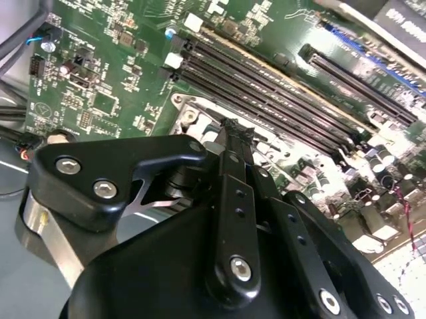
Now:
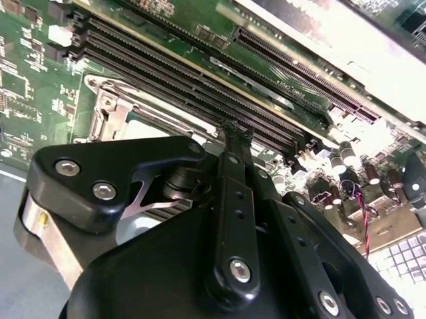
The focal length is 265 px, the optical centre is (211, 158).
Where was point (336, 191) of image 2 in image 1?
[373, 189]
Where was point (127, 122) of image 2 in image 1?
[203, 134]
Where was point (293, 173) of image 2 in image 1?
[344, 172]
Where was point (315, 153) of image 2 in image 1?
[364, 153]
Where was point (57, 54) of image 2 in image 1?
[167, 75]
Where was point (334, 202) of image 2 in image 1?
[373, 198]
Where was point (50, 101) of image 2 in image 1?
[133, 117]
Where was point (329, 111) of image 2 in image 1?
[371, 119]
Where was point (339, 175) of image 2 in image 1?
[377, 173]
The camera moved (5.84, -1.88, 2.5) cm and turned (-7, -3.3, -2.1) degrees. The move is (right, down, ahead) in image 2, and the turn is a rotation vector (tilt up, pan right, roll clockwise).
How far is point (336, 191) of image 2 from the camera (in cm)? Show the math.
Match in image 1: (373, 189)
Lens distortion: small
Without the rotation = (373, 189) rotated by (7, 3.3, 2.1) degrees = (393, 163)
Shift in x = 393 - 336 = 57 px
Pixels from centre = 393 - 211 = 182 px
Depth = (focal length * move right - pixels from centre * move ahead) / shift = (265 * 5.84 - 182 * 2.5) / 57 = (1547.6 - 455) / 57 = 1092.6 / 57 = 19.2 cm
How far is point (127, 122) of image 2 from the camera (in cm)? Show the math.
Match in image 1: (203, 134)
Lens distortion: small
Without the rotation = (203, 134) rotated by (7, 3.3, 2.1) degrees = (220, 101)
Shift in x = 220 - 127 = 93 px
Pixels from centre = 220 - 211 = 9 px
Depth = (focal length * move right - pixels from centre * move ahead) / shift = (265 * 5.84 - 9 * 2.5) / 93 = (1547.6 - 22.5) / 93 = 1525.1 / 93 = 16.4 cm
